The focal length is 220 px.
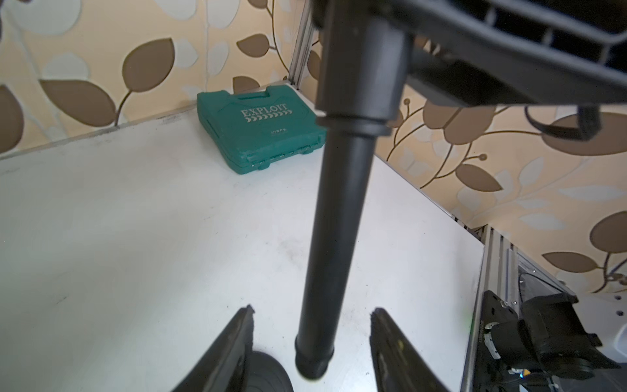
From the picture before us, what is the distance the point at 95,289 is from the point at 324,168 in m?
0.354

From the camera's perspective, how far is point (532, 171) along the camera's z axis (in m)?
0.503

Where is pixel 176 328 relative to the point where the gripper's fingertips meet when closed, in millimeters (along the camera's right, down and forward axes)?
(-168, 103, 175)

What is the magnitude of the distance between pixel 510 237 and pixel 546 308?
0.330 metres

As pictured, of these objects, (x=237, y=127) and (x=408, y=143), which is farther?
(x=408, y=143)

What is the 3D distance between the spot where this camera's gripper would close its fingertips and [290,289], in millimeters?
260

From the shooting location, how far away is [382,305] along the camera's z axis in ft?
1.220

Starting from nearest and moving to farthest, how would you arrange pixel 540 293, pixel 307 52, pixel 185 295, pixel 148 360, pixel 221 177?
1. pixel 148 360
2. pixel 185 295
3. pixel 221 177
4. pixel 540 293
5. pixel 307 52

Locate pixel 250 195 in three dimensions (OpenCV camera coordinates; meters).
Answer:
(-0.118, -0.001, 0.414)

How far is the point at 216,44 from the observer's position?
0.485 meters

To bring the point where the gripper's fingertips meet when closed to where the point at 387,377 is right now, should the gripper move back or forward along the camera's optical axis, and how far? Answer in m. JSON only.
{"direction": "back", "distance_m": 0.018}

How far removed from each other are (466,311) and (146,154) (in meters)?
0.656

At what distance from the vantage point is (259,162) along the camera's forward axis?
1.408ft

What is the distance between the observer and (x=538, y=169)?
495mm

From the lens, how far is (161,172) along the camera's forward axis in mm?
383

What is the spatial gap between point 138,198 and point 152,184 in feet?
0.096

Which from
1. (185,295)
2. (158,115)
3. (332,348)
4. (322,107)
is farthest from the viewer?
(158,115)

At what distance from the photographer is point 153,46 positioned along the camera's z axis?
39.6cm

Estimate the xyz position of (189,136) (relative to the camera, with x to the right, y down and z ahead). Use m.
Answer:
(-0.252, -0.114, 0.448)

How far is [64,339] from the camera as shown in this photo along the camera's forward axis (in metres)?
0.235

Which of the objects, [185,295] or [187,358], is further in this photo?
[185,295]

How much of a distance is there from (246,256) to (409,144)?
1.773 feet

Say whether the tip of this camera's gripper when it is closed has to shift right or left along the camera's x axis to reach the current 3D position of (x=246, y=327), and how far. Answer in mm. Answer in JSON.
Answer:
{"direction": "left", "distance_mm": 26}

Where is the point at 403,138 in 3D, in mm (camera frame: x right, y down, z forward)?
(269, -158, 644)

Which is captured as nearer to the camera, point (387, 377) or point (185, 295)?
point (387, 377)

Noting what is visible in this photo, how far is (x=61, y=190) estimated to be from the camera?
0.316 m

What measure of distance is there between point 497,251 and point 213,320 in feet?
2.138
